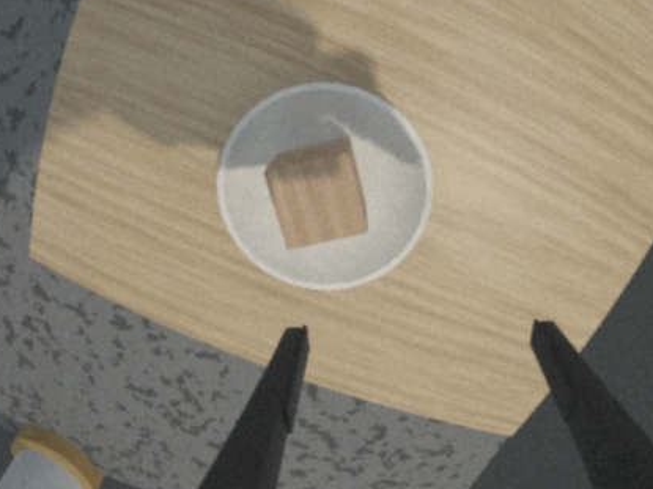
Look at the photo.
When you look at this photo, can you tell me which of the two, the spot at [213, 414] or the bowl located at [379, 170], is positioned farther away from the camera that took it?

the spot at [213, 414]

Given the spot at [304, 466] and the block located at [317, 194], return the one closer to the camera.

the block located at [317, 194]

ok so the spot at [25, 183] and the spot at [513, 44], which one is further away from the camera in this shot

the spot at [25, 183]

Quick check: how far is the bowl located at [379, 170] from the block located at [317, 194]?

roughly 4.5 cm

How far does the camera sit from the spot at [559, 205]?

roughly 21.5 cm

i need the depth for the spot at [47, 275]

roughly 25.4 cm

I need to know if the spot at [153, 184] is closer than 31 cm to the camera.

yes

